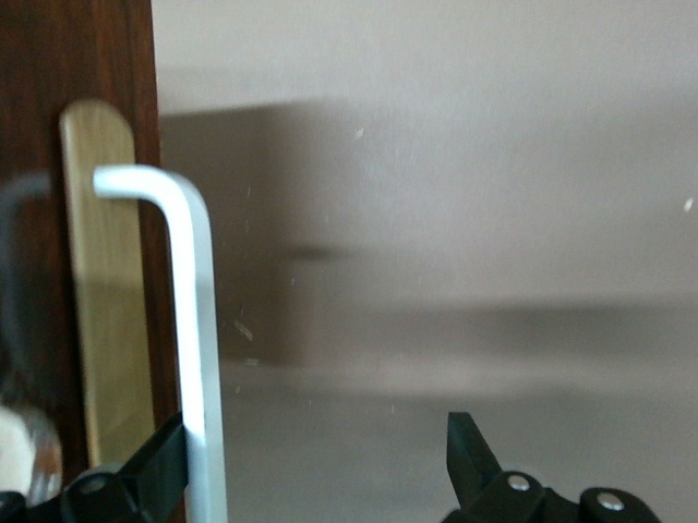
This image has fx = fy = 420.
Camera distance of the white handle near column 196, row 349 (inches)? Roughly 5.1 inches.
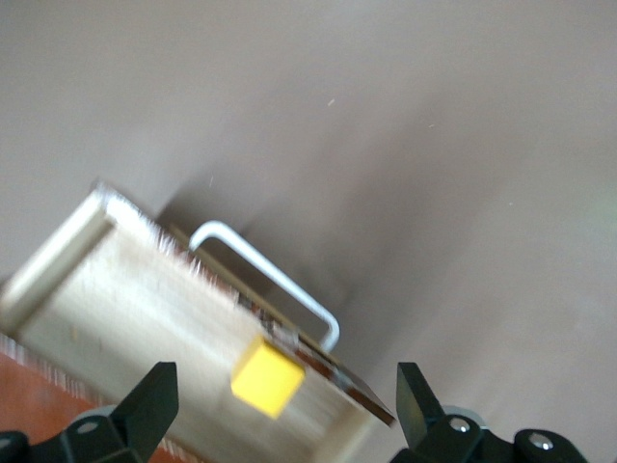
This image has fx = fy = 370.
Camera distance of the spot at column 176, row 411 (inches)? Roughly 6.0 inches.
